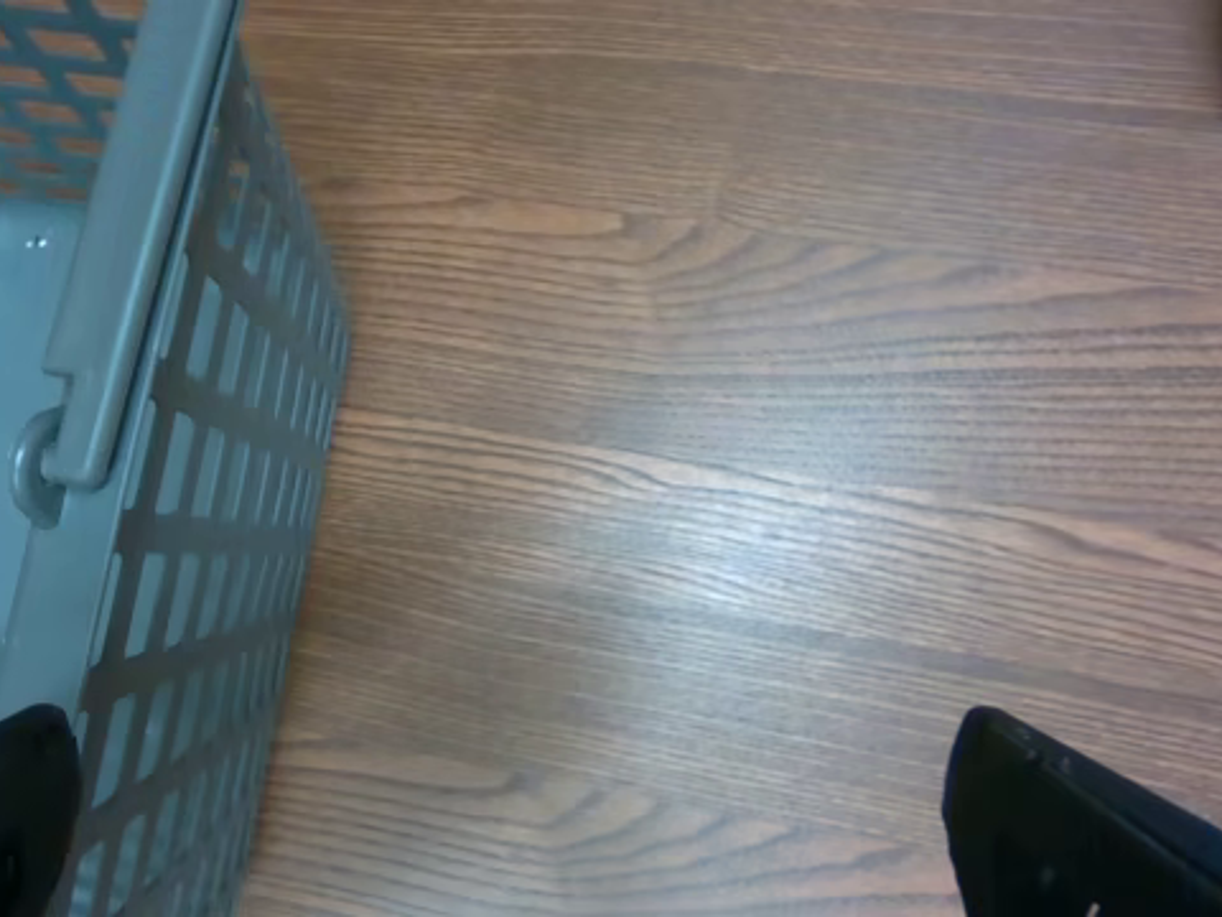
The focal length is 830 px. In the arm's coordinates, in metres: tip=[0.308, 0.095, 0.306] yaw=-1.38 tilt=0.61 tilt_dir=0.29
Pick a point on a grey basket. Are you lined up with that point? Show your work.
Grey basket: pixel (16, 329)
Spot straight below the gripper: (542, 627)
Offset right in the picture ≈ -0.282 m
Offset up in the picture ≈ 0.154 m
Picture right, in the arm's axes = (cos(yaw), sin(yaw)) = (cos(-1.38), sin(-1.38)) = (0.190, -0.982)
Picture up, in the arm's axes = (-sin(yaw), cos(yaw)) = (0.982, 0.190)
Move = offset right × picture right + offset up × picture up = -0.282 × (0.190, -0.982) + 0.154 × (0.982, 0.190) = (0.098, 0.306) m
Target = tip + move = (0.308, 0.095) + (0.098, 0.306) = (0.406, 0.401) m
Distance to move = √(0.098² + 0.306²) = 0.321 m
Lined up (within 0.02 m)? 0.321 ≥ 0.02, so no
